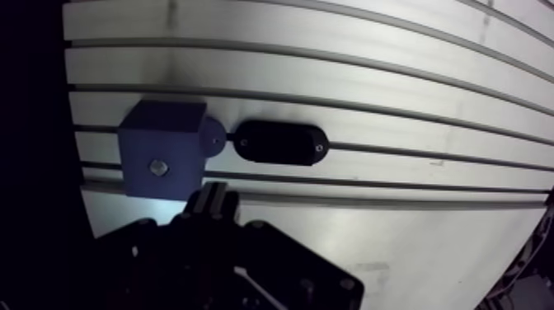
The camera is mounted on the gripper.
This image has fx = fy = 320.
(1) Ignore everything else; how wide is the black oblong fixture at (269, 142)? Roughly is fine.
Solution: Roughly 4 cm.
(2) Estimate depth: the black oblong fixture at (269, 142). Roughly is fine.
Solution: Roughly 33 cm.
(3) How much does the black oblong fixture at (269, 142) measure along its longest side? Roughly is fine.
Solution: Roughly 10 cm.
